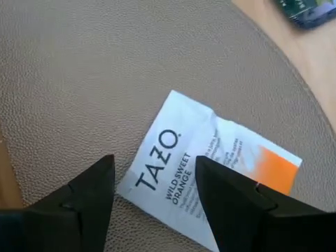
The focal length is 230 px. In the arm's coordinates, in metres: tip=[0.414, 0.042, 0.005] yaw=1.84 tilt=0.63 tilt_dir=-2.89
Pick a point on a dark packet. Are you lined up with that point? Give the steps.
Dark packet: pixel (312, 10)
Going straight down, the gripper lands at: (155, 169)
Offset right in the image ≈ 0.106 m
Offset up in the image ≈ 0.102 m
Image right, in the arm's axes = (cos(yaw), sin(yaw)) = (cos(1.84), sin(1.84)) = (-0.266, 0.964)
Image up, in the arm's axes = (-sin(yaw), cos(yaw)) = (-0.964, -0.266)
Move = offset right × image right + offset up × image up = 0.106 × (-0.266, 0.964) + 0.102 × (-0.964, -0.266) = (-0.127, 0.075) m
Target = tip + move = (0.414, 0.042) + (-0.127, 0.075) = (0.287, 0.117) m
Length of the move = √((-0.127)² + 0.075²) = 0.147 m
Lined up (within 0.02 m)? 0.147 ≥ 0.02, so no
